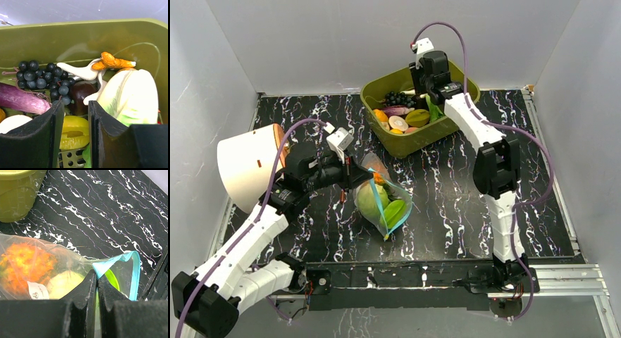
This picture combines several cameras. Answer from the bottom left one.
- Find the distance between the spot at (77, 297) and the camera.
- Approximately 8.4 cm.
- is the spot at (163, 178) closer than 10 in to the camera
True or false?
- false
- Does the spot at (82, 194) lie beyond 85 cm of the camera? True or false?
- false
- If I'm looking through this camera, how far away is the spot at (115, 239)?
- Approximately 45.4 cm.
